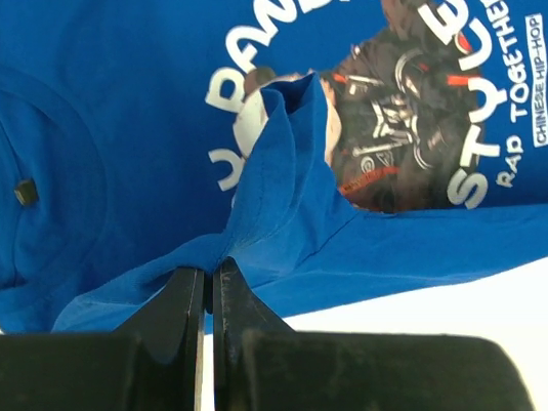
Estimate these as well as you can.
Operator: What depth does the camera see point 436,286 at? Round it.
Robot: 36 cm, roughly.
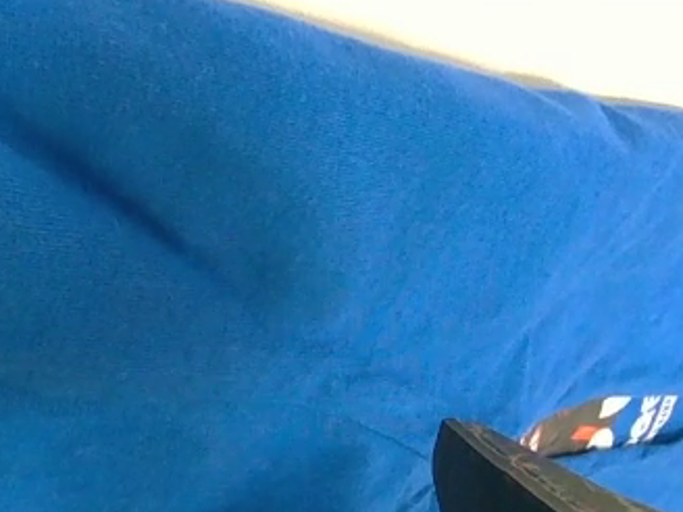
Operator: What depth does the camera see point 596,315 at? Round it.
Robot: 28 cm, roughly.
